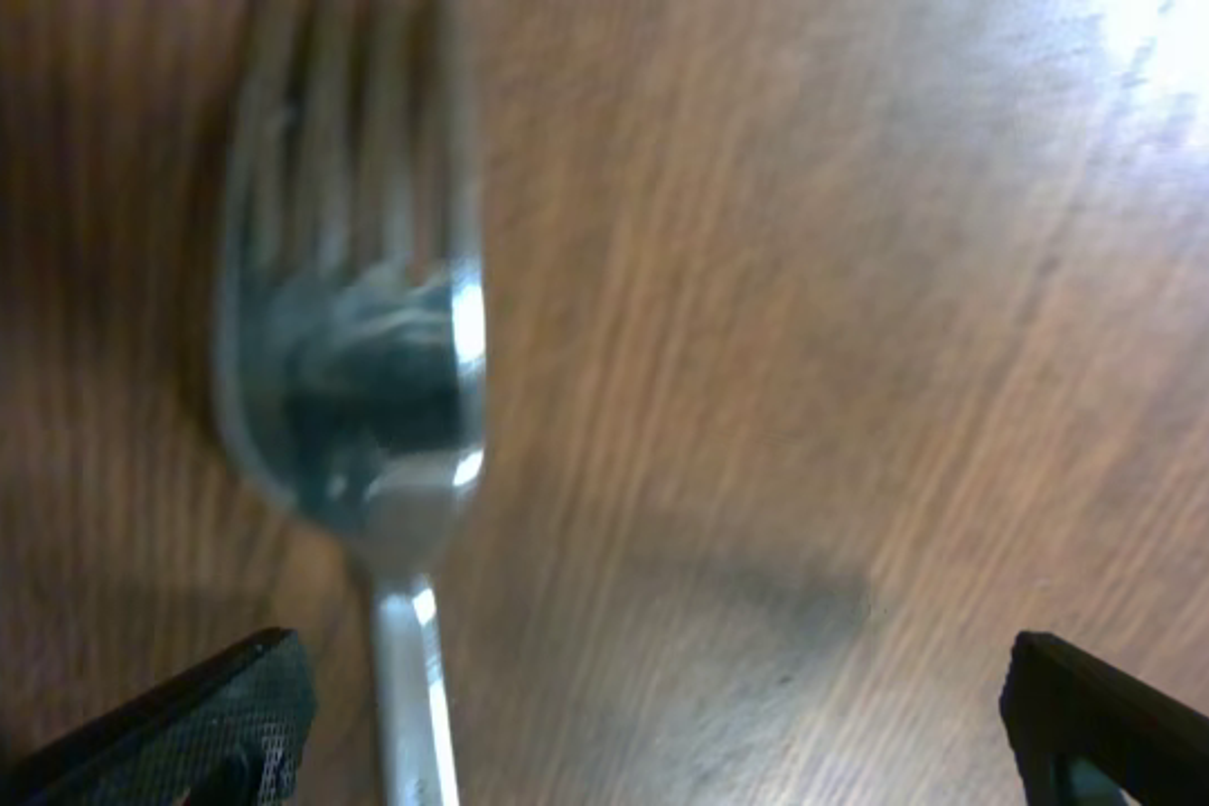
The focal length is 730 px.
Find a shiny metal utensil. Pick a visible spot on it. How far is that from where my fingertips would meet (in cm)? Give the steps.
Where the fingertips would meet: at (648, 667), depth ~ 9.5 cm
Shiny metal utensil: at (350, 354), depth ~ 8.7 cm
Ahead = object depth - fingertip depth = 8.7 - 9.5 = -0.8 cm
Right of the fingertips ~ -3.6 cm
Down from the fingertips ~ -4.0 cm
Total distance = sqrt(ahead**2 + right**2 + down**2) = sqrt((-0.8)**2 + (-3.6)**2 + (-4.0)**2) = 5.4 cm
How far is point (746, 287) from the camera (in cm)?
9.3
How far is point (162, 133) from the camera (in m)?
0.081
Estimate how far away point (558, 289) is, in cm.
9.1
